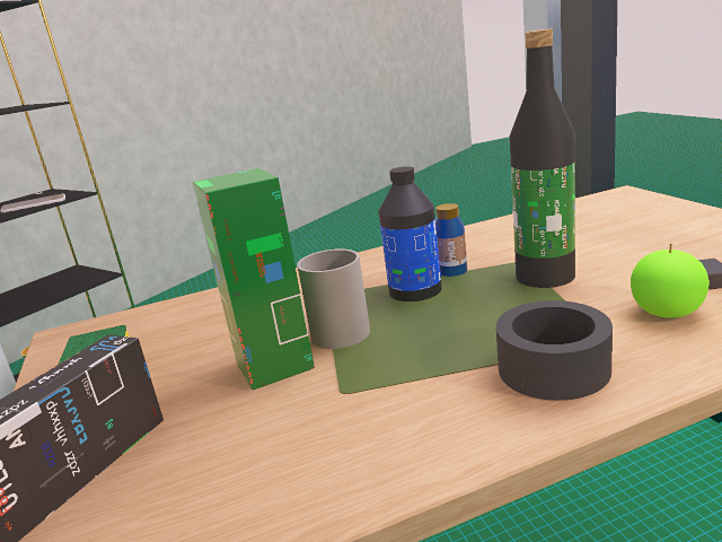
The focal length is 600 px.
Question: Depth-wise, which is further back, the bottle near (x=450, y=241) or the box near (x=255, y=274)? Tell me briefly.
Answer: It would be the bottle.

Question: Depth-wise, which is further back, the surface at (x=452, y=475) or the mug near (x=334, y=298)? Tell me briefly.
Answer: It would be the mug near (x=334, y=298).

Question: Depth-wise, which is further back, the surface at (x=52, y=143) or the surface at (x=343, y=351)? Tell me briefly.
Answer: It would be the surface at (x=52, y=143).

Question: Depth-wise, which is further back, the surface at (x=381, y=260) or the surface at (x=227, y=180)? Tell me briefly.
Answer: It would be the surface at (x=381, y=260).

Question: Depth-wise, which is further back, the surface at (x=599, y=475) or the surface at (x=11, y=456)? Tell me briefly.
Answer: It would be the surface at (x=599, y=475).

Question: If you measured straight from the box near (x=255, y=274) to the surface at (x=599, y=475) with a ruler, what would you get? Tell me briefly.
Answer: I get 121.4 centimeters.

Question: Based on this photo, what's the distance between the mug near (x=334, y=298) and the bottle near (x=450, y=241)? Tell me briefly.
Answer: About 22.1 centimeters apart.

